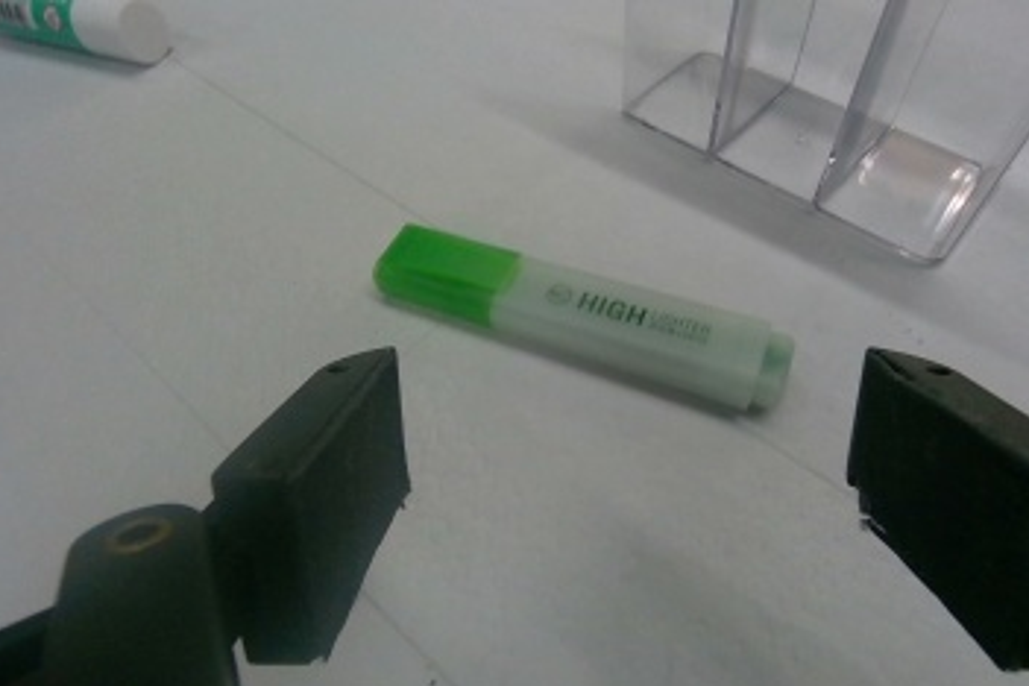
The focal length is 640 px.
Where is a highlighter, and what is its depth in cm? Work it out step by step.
Pixel: (678, 344)
Endpoints: (387, 250), (784, 376)
Apparent size = sqrt((784 - 387)^2 + (376 - 250)^2) = 417 px
True size: about 11.9 cm
Distance = focal length * true size / apparent size = 640 * 11.9 / 417 = 18.3 cm
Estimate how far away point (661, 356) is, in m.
0.169
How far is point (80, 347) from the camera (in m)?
0.192
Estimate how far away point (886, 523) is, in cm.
8.9
